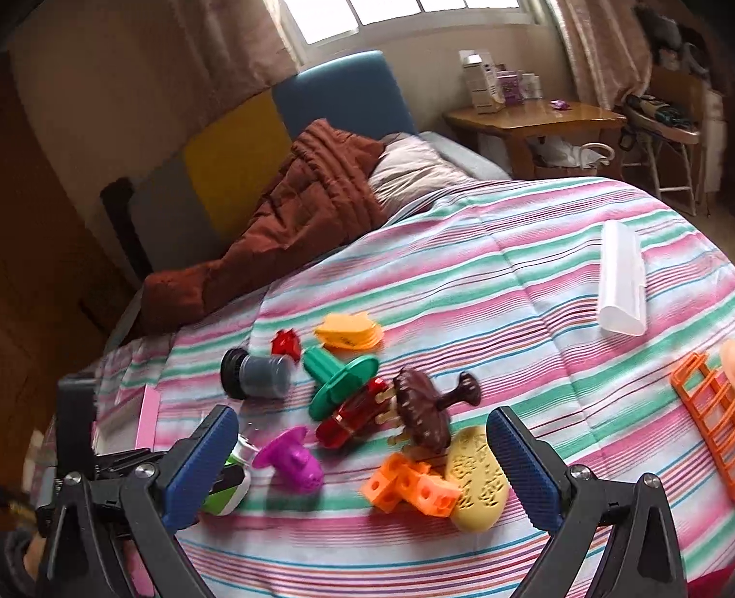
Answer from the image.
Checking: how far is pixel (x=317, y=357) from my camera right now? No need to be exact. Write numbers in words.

Twenty-six centimetres

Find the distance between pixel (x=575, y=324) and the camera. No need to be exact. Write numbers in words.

Twenty-two centimetres

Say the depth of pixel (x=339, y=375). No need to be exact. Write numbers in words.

Twenty-four centimetres

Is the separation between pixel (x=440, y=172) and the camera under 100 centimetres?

Yep

